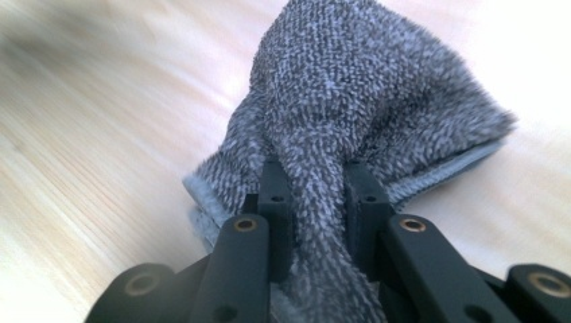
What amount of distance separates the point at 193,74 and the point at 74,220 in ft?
0.290

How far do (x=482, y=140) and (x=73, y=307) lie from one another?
16.0 centimetres

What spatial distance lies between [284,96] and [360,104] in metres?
0.024

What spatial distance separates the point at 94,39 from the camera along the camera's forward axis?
0.170m

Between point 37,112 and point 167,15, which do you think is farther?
point 167,15

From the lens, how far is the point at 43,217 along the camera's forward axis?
12.8 cm

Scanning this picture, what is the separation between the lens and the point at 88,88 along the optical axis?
0.156 meters

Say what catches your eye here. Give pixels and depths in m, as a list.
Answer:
- grey cloth (364, 86): 0.090 m

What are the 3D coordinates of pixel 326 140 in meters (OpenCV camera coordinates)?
(0.012, -0.006, 0.086)

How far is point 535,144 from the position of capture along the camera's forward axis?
12.9 centimetres

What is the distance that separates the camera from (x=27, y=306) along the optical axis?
114mm

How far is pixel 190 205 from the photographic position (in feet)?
0.416

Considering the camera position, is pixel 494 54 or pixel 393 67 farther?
pixel 494 54

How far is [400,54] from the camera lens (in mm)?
94

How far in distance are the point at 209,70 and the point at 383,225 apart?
0.123m

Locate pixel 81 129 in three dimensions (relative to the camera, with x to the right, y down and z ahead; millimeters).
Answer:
(-102, -16, 145)

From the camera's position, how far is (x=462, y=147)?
0.093m

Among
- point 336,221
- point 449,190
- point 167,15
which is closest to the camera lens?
point 336,221
